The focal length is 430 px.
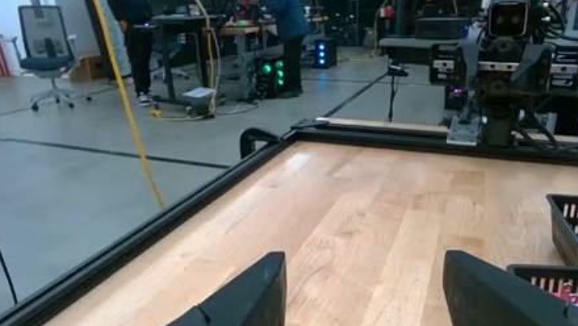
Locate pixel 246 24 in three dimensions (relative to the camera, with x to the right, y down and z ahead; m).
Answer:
(-0.403, -1.340, 4.276)

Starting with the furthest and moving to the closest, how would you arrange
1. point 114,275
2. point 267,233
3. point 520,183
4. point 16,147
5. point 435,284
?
point 16,147 > point 520,183 > point 267,233 > point 114,275 > point 435,284

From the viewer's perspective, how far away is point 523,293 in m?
0.074

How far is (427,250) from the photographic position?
1.444ft

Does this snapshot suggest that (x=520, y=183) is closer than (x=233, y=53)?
Yes

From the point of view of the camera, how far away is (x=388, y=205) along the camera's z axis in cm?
54.5

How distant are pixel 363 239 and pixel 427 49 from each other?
0.828 meters

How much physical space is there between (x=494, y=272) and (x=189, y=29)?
451.6 cm

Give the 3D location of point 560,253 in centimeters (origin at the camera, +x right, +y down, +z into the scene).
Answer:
(27.5, 9.1, 40.3)

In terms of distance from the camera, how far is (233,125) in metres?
4.141

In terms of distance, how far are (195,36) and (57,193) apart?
2.171 meters

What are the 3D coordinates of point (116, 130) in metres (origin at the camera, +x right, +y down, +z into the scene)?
(-1.621, -0.296, 4.188)

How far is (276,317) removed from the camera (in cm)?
8.9

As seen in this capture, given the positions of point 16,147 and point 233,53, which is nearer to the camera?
point 16,147

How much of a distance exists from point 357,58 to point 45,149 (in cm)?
338.9

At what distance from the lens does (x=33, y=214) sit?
8.349ft

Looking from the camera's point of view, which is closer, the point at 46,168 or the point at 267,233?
the point at 267,233

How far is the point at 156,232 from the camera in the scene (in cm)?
49.9

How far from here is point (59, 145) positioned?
3.839 m

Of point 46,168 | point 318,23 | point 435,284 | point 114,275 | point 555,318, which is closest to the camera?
point 555,318

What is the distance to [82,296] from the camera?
0.404 meters

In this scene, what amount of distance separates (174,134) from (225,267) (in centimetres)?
365.0

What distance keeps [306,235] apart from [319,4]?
4.800 meters
